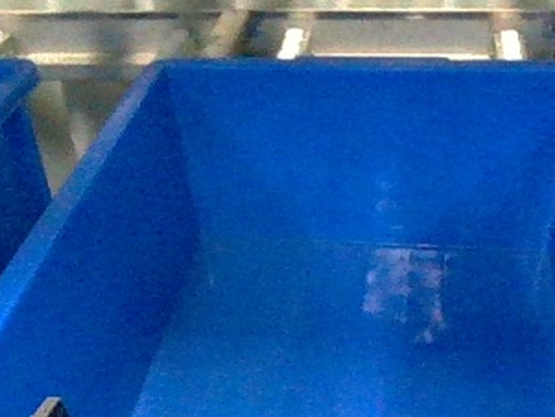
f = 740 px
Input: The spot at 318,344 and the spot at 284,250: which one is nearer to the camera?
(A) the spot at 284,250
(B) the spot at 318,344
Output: (B) the spot at 318,344
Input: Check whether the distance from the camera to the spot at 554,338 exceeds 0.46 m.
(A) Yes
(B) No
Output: (A) Yes
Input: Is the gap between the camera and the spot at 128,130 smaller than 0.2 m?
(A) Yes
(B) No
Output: (B) No
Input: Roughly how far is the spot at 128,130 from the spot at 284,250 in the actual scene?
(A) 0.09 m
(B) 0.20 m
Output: (B) 0.20 m
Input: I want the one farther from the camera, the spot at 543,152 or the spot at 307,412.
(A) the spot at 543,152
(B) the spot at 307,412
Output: (A) the spot at 543,152
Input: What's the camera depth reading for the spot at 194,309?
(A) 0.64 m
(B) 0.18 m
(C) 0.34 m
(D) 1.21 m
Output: (A) 0.64 m
